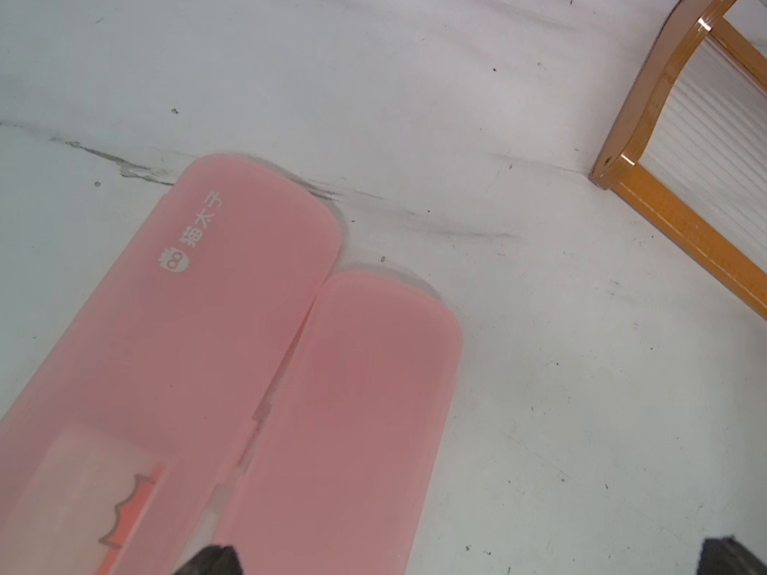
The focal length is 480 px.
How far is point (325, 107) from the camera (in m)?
0.26
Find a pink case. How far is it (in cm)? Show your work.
Position in the image: (60, 529)
Edge pixels: (9, 411), (187, 538)
Span in the image = √((187 - 9)² + (538 - 411)²) = 219 px
Actual span ≈ 7.6 cm
Distance = focal length · actual span / span in the image = 480 · 7.6 / 219 = 16.7 cm
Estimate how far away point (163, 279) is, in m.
0.20
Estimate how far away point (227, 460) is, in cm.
19.4
